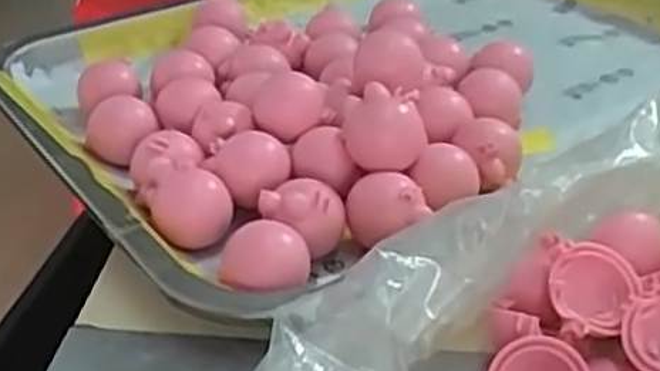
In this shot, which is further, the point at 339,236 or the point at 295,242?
the point at 339,236

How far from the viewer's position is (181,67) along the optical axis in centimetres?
41.4

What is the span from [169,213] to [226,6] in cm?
18.2

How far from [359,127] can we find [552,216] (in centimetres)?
8.7

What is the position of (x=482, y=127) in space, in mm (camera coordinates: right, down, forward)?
(61, -23, 367)

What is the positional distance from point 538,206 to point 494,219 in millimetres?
15

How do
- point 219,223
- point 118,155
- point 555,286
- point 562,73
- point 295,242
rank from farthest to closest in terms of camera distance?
point 562,73, point 118,155, point 219,223, point 295,242, point 555,286

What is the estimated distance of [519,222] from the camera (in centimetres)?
29.0

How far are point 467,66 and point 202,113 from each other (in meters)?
0.126

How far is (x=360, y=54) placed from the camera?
0.390m

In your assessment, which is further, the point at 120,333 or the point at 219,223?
the point at 219,223

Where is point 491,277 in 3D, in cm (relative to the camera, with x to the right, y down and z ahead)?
(5.1, 2.9, 28.8)

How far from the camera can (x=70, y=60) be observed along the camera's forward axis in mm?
458

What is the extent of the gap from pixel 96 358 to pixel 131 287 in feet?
0.091

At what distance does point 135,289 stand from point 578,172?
0.153 meters

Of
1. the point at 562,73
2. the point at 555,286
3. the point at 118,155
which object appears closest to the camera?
the point at 555,286

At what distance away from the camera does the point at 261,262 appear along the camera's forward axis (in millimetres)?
301

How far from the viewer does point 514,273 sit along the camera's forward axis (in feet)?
0.954

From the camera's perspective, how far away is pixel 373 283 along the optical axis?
0.267m

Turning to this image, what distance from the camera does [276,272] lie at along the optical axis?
0.300 metres

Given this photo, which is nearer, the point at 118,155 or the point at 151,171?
the point at 151,171

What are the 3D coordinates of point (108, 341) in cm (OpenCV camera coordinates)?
(-7.3, 5.2, 30.4)

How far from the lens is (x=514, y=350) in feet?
0.878
